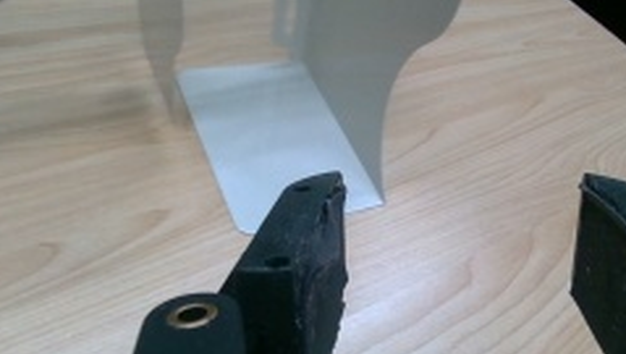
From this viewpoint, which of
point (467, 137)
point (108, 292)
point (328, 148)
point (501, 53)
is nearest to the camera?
point (108, 292)

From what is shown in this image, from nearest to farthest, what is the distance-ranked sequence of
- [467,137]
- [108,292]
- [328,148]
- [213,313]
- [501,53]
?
[213,313]
[108,292]
[328,148]
[467,137]
[501,53]

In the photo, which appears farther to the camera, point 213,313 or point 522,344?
point 522,344

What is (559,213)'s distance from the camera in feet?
1.127

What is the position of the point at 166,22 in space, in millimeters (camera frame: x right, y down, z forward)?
(-66, -71, 275)

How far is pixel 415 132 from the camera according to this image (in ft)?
1.227

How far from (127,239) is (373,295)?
121mm

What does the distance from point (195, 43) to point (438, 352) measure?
0.259 metres

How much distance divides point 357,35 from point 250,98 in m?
0.084

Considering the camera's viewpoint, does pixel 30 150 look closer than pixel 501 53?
Yes

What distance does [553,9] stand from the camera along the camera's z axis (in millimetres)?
538

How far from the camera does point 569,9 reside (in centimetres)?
54.4

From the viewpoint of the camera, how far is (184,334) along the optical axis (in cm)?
6.7

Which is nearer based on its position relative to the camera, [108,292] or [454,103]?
[108,292]

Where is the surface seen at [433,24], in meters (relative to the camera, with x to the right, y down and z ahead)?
(0.055, -0.070, 0.255)

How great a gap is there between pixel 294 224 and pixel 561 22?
1.727ft

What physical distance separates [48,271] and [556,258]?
263mm

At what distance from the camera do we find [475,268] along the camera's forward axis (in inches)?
11.93

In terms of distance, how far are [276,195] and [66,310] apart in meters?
0.113

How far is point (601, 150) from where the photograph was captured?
0.396 meters

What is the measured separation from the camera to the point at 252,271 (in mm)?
74

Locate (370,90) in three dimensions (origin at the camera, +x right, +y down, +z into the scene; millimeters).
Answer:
(33, -49, 319)

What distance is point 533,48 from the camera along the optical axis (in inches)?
18.82
